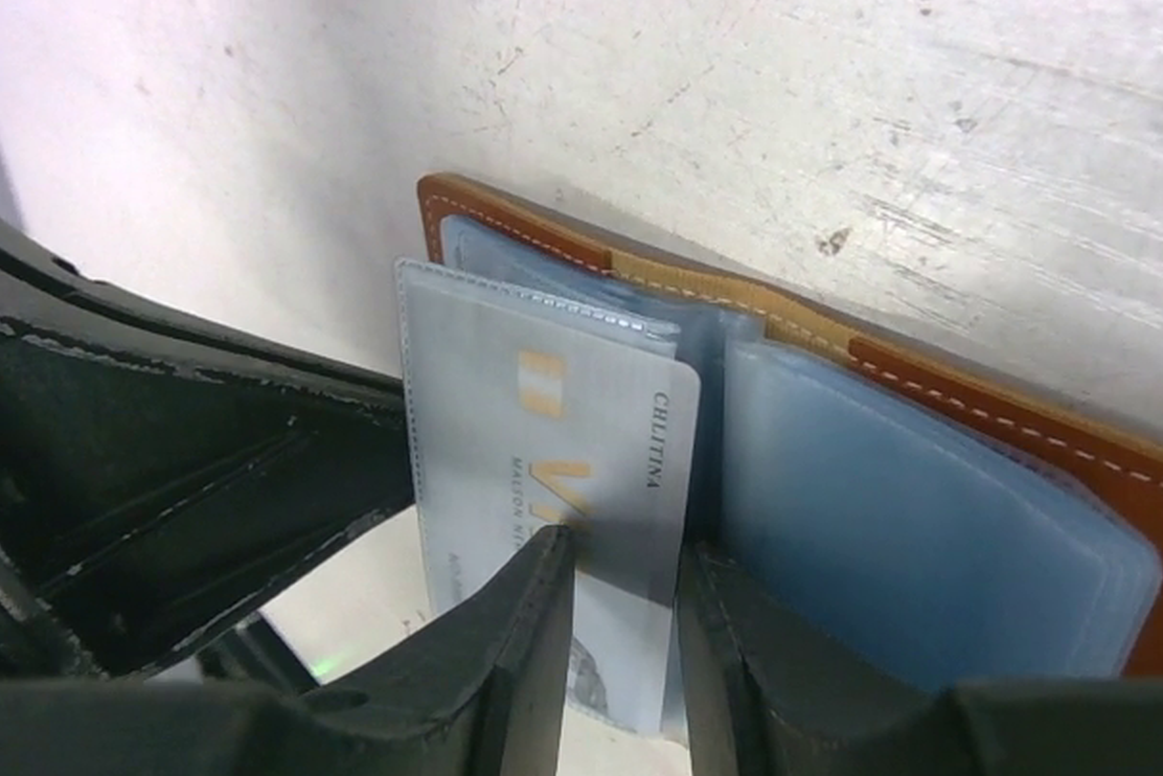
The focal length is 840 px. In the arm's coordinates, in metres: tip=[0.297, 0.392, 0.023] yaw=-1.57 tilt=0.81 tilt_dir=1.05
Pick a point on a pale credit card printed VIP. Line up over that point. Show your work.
Pale credit card printed VIP: pixel (554, 414)
Going straight down, the gripper lands at: (624, 545)
Offset right in the image ~ -0.009 m
Offset up in the image ~ 0.025 m
Image right, in the arm's axes = (cos(yaw), sin(yaw)) = (cos(-1.57), sin(-1.57)) = (0.001, -1.000)
Image up, in the arm's axes = (-sin(yaw), cos(yaw)) = (1.000, 0.001)
Move = offset right * image right + offset up * image up = -0.009 * (0.001, -1.000) + 0.025 * (1.000, 0.001) = (0.025, 0.009) m
Goal = tip + move = (0.297, 0.392) + (0.025, 0.009) = (0.322, 0.401) m
Distance to move = sqrt(0.025**2 + 0.009**2) = 0.027 m
Already lined up (within 0.02 m)? 0.027 >= 0.02, so no
